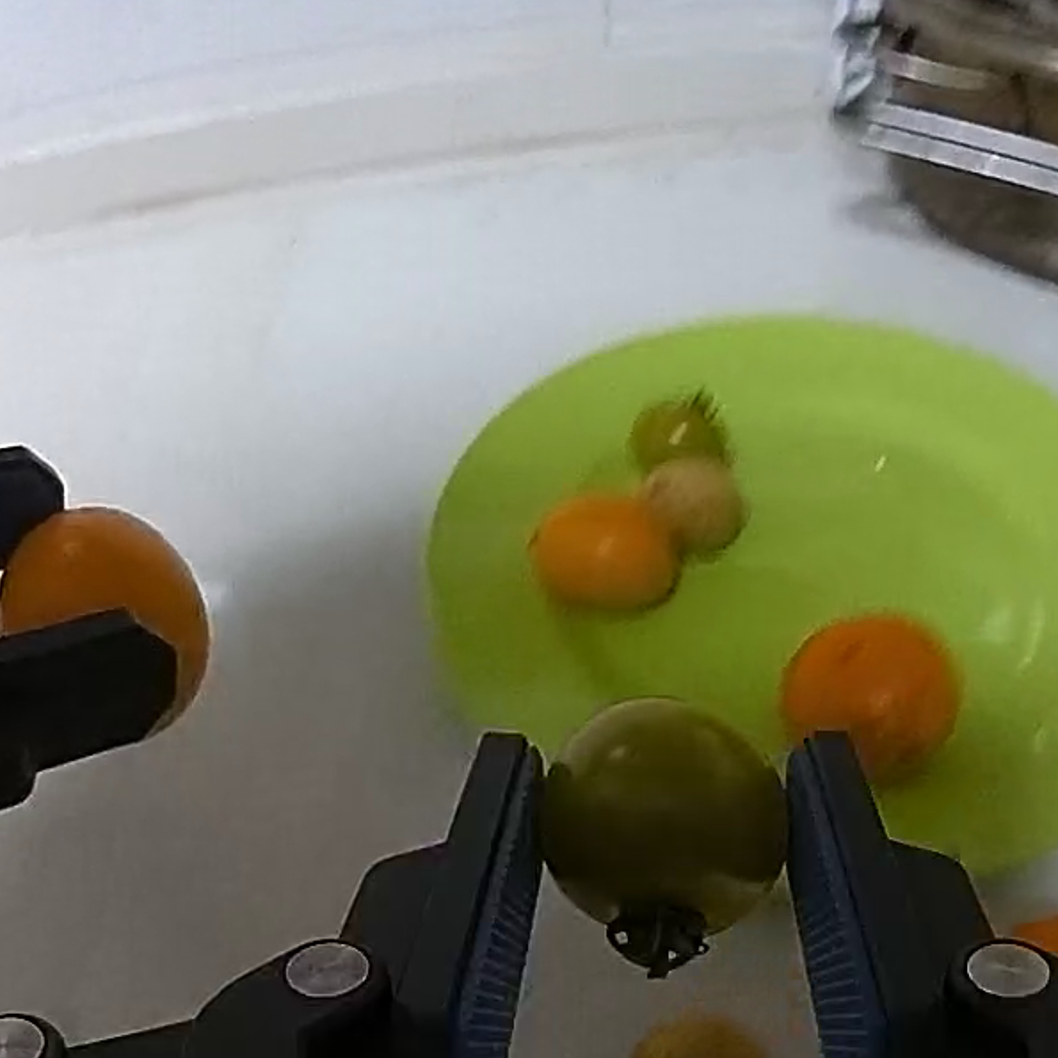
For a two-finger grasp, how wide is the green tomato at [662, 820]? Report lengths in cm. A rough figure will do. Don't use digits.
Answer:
three centimetres
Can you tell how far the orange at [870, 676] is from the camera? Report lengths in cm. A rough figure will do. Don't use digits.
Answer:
twenty-four centimetres
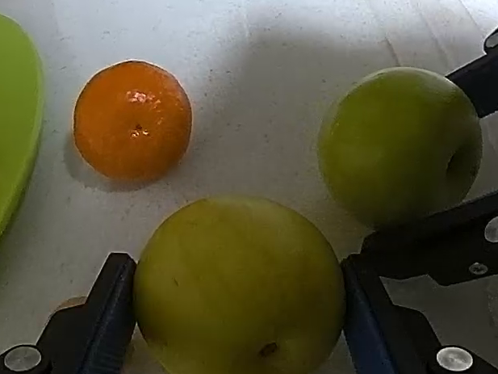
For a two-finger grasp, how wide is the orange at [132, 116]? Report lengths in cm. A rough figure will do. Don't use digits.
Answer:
four centimetres
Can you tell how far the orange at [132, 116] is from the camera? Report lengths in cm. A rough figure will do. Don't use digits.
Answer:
sixteen centimetres
